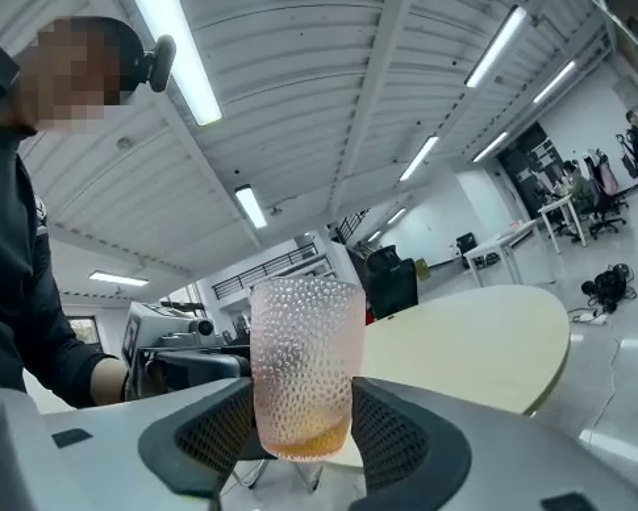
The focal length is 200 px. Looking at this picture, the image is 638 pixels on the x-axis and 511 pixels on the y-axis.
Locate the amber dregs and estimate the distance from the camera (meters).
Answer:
[309, 445], 0.078 meters

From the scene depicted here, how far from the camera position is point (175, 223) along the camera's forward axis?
2701mm

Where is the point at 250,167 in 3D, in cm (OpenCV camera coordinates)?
(-91.1, -121.4, 255.9)

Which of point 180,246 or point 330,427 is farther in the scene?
point 180,246

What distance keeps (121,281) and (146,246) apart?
720 mm

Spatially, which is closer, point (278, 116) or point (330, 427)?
point (330, 427)

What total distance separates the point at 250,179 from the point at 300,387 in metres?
3.100

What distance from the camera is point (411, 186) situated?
16.665ft

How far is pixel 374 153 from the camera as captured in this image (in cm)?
351.4

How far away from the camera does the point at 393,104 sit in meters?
2.478

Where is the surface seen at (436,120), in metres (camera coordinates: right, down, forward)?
(2.135, -2.482, 3.091)

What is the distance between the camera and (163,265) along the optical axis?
3.442m

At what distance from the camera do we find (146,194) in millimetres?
1908

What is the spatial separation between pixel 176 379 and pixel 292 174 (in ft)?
11.051

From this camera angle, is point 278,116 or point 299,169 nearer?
point 278,116

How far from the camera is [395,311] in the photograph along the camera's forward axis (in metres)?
1.444

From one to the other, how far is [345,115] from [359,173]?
4.779 ft

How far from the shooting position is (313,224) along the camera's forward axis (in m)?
4.861
